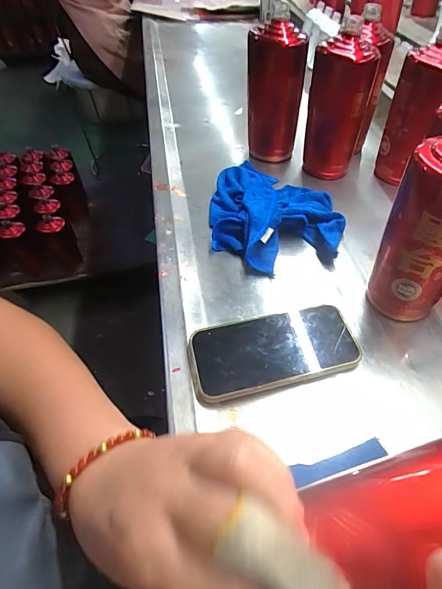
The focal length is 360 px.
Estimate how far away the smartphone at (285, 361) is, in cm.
35.3
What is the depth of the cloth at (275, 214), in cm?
49.3
